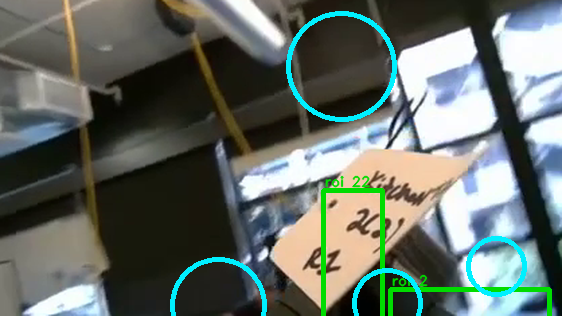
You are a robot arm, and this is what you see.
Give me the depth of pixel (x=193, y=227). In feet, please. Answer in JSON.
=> {"estimate_ft": 11.6}
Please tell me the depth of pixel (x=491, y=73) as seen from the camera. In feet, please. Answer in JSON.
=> {"estimate_ft": 2.2}
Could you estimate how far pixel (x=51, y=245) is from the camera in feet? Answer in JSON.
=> {"estimate_ft": 12.6}
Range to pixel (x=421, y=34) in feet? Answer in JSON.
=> {"estimate_ft": 10.2}
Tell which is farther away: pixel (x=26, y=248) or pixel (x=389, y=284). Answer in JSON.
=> {"estimate": "pixel (x=26, y=248)"}
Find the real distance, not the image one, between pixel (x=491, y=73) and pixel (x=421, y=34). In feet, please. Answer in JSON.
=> {"estimate_ft": 8.7}
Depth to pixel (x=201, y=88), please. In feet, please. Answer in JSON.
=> {"estimate_ft": 11.7}
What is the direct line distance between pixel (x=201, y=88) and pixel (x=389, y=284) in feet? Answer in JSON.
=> {"estimate_ft": 11.8}
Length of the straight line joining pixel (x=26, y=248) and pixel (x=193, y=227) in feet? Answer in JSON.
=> {"estimate_ft": 5.2}
